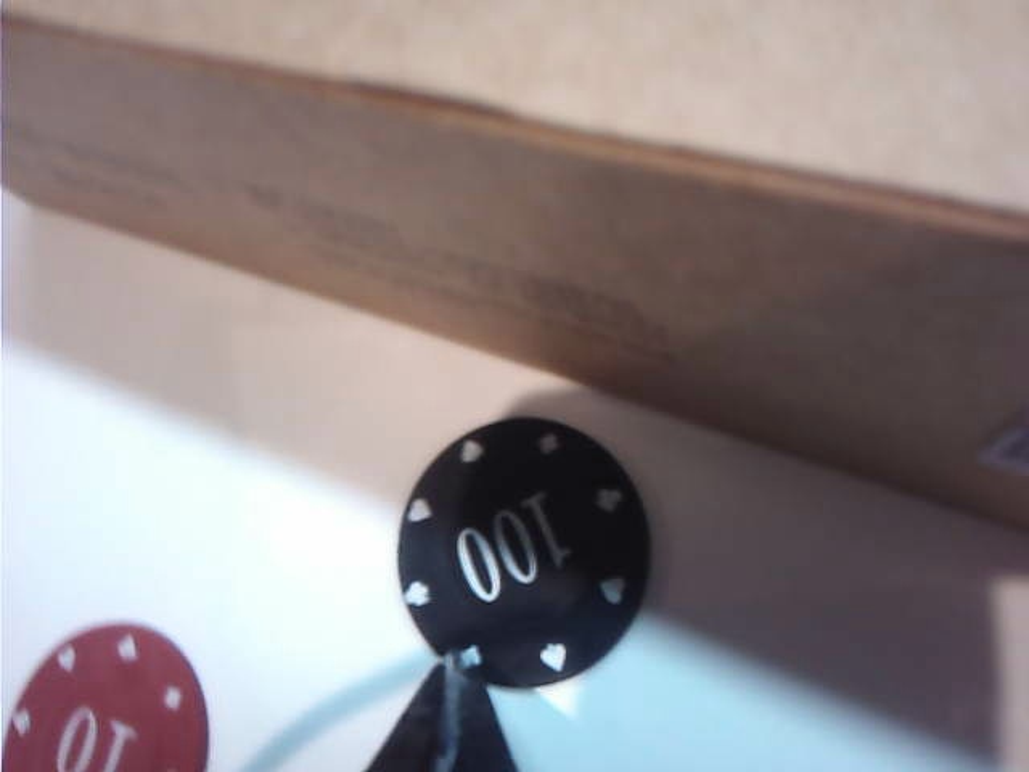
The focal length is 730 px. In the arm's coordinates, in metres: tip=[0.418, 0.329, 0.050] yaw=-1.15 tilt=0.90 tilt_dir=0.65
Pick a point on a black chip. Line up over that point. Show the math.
Black chip: pixel (523, 552)
Where the gripper would land: (479, 665)
Offset right in the image ≈ 0.007 m
Offset up in the image ≈ 0.016 m
Image right, in the arm's axes = (cos(yaw), sin(yaw)) = (cos(-1.15), sin(-1.15)) = (0.408, -0.913)
Image up, in the arm's axes = (-sin(yaw), cos(yaw)) = (0.913, 0.408)
Move = offset right * image right + offset up * image up = 0.007 * (0.408, -0.913) + 0.016 * (0.913, 0.408) = (0.017, 0.000) m
Target = tip + move = (0.418, 0.329) + (0.017, 0.000) = (0.435, 0.329) m
Length of the move = sqrt(0.017^2 + 0.000^2) = 0.017 m
Lined up before moving (within 0.02 m)? 0.017 < 0.02, so yes
